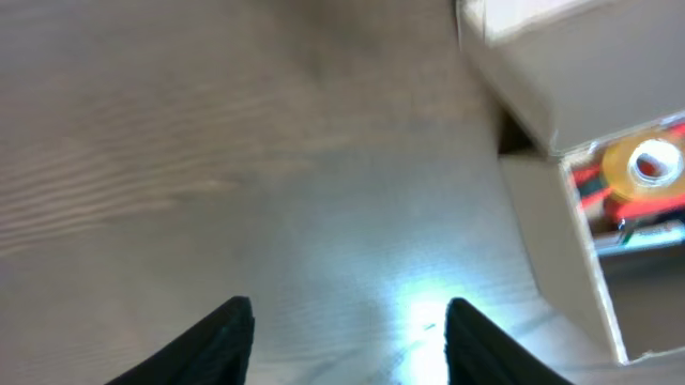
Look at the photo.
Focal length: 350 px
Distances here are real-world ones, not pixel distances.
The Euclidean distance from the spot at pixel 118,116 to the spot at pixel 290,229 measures 19.2 cm.
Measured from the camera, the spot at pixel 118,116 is 32.1 cm away.
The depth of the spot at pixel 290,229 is 32.3 cm.
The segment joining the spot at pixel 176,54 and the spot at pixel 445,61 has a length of 23.9 cm.
